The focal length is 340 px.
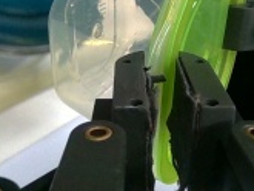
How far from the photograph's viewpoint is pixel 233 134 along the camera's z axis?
7.2cm

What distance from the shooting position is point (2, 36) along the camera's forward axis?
16.7 cm

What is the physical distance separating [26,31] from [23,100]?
0.960 ft

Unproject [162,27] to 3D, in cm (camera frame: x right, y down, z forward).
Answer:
(1.2, -2.3, 11.0)

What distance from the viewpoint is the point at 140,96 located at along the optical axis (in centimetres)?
8.3

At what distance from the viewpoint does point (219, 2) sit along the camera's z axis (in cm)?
16.3

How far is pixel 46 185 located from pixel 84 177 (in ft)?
0.036

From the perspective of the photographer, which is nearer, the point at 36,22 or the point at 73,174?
the point at 73,174

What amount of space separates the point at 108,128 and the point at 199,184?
0.092 ft

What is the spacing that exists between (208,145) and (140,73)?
2.9 cm

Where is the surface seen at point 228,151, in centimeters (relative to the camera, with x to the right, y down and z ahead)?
(2.2, 1.2, 7.4)

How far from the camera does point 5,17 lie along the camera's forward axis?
0.175 metres

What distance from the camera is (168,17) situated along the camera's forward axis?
109mm

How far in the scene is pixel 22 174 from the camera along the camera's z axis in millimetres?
418

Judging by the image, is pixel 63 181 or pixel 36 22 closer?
pixel 63 181

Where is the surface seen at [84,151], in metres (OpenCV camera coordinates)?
(-0.008, 0.011, 0.066)

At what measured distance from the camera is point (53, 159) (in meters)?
0.454

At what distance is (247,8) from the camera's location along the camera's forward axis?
0.165 meters

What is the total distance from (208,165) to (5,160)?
0.375 meters

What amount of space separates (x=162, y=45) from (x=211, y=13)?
0.221 feet
